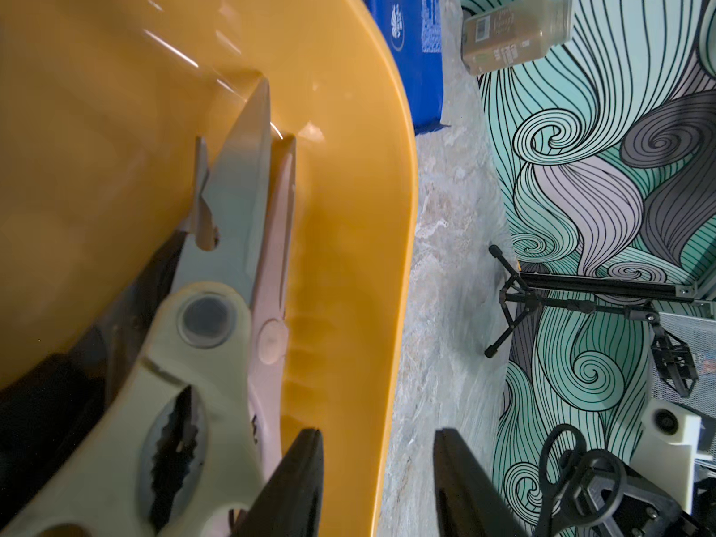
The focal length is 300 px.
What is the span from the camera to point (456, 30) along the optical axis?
32.3 centimetres

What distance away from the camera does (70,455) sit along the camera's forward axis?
0.09m

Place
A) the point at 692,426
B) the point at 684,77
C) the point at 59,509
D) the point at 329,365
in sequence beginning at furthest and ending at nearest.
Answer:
the point at 684,77 → the point at 692,426 → the point at 329,365 → the point at 59,509

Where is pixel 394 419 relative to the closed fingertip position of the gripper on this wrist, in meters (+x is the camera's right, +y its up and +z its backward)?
(0.027, -0.077, -0.177)

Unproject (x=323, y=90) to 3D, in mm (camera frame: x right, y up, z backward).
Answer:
(-13, 65, -120)

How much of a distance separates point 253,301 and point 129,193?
5.0 centimetres

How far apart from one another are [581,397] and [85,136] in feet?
3.11

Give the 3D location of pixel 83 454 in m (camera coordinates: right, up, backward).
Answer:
(-0.064, -0.041, -0.074)

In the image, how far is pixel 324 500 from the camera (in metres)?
0.13

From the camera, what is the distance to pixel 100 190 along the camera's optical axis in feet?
0.32

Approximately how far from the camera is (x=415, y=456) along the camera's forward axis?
316 mm

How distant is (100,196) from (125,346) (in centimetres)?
4.3

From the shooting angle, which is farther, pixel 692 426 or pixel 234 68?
pixel 692 426

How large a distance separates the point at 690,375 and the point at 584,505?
13.07 inches

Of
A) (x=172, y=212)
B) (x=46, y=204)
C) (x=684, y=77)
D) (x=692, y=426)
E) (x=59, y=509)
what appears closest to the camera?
(x=59, y=509)

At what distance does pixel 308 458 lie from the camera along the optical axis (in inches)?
3.17

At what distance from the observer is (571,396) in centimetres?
71.9

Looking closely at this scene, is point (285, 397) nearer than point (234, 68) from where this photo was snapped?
No

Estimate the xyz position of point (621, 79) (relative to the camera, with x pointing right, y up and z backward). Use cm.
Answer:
(34.4, 23.1, -37.3)

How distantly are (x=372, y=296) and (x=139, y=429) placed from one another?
81 mm

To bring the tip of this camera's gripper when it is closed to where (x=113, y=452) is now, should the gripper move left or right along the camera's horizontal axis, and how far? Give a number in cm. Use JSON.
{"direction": "left", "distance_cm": 6.4}

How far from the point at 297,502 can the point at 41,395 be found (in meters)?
0.07

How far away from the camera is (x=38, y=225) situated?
3.49 inches

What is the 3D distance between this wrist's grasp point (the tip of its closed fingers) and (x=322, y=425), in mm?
46

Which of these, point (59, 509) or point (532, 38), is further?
point (532, 38)

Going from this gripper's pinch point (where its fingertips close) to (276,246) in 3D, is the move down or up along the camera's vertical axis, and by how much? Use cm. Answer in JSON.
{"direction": "up", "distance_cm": 6.1}

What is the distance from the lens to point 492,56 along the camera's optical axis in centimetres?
32.3
